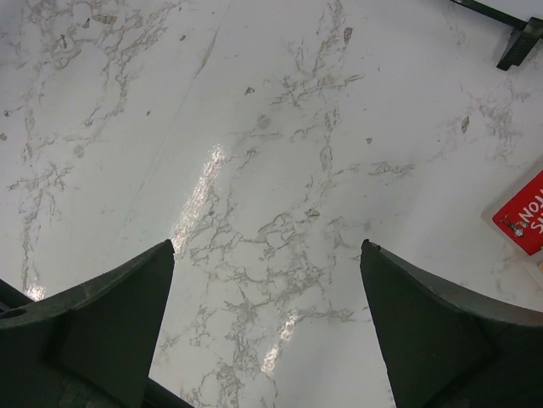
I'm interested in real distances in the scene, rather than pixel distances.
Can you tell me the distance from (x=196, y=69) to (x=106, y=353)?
0.285m

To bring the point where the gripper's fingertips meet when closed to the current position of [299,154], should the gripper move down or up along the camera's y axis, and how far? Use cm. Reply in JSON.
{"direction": "up", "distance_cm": 6.7}

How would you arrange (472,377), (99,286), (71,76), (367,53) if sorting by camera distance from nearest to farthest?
(472,377) < (99,286) < (367,53) < (71,76)

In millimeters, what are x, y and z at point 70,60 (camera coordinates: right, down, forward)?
(-204, -147, 336)

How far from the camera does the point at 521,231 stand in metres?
0.262

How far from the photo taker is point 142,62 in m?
0.324

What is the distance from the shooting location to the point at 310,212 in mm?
304

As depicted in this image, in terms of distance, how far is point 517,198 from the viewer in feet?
0.857

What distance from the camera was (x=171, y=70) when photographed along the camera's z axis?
32.0 cm

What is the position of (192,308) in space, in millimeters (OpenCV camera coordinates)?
(-77, 102, 326)

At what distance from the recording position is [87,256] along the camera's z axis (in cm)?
34.2

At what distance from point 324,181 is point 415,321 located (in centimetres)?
21.4

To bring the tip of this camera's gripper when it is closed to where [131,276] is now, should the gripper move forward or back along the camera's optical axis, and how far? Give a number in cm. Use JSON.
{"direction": "back", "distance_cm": 4.3}

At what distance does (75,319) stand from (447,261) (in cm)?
29.2

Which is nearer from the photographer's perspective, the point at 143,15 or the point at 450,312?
the point at 450,312

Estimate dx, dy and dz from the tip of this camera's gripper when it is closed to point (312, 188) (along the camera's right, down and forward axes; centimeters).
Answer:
(4.1, -3.6, 15.4)

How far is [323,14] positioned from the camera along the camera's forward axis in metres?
0.296

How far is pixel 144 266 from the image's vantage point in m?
0.116

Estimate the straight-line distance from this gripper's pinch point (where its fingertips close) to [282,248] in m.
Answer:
0.162

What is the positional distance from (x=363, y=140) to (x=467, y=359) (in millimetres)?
246

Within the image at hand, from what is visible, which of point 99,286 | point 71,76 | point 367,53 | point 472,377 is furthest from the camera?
point 71,76

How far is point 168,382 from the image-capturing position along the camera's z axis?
1.095 ft

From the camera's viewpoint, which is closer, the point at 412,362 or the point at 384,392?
the point at 412,362

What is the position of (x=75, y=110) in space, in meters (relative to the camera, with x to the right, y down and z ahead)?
(-0.200, -0.096, 0.338)

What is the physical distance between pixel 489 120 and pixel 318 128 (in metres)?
0.143

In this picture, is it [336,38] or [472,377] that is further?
[336,38]

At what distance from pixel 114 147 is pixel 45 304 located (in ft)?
0.926
